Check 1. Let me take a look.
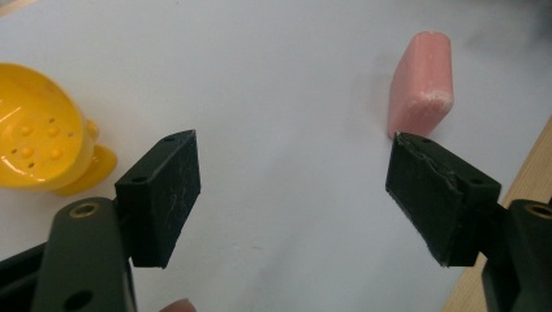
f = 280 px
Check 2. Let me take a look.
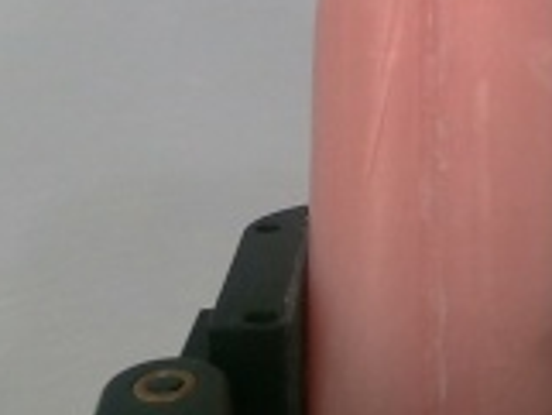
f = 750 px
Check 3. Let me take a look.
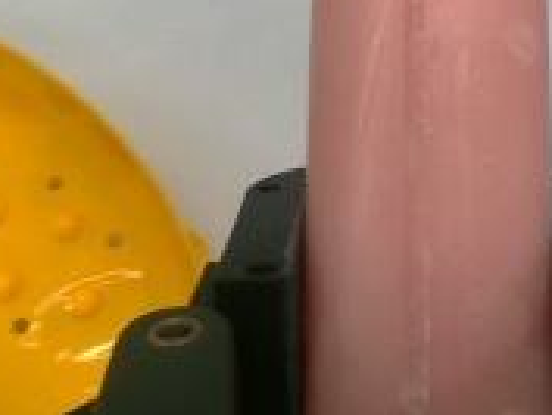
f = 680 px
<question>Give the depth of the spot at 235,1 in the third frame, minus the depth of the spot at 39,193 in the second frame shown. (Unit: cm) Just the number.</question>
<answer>6.0</answer>
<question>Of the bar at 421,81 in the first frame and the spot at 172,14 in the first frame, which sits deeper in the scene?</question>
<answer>spot at 172,14 in the first frame</answer>
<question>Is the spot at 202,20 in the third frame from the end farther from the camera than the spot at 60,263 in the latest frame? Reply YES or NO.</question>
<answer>YES</answer>
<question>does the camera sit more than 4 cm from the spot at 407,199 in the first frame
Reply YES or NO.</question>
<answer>YES</answer>
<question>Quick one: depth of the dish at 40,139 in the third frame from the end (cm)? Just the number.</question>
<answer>20.8</answer>
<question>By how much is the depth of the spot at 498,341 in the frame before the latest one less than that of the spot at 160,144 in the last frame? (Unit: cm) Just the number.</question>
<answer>15.2</answer>
